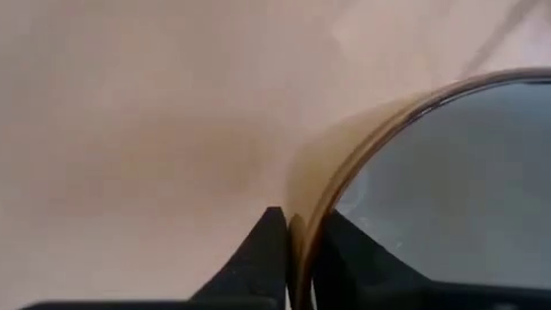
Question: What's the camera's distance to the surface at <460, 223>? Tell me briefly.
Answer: The estimated depth of the surface at <460, 223> from the camera is 13.4 centimetres.

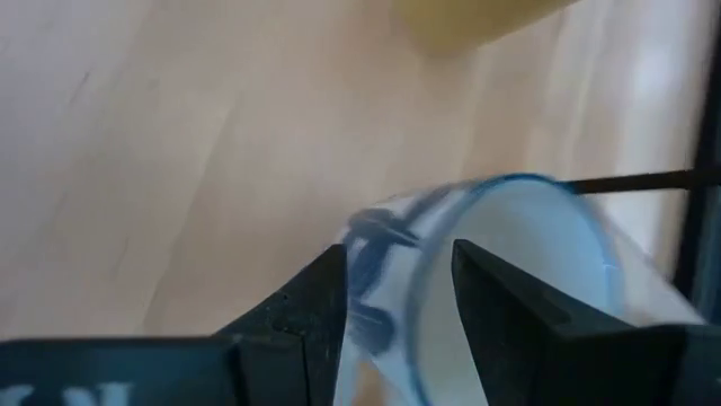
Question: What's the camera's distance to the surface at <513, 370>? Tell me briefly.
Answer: The estimated depth of the surface at <513, 370> from the camera is 7.1 centimetres.

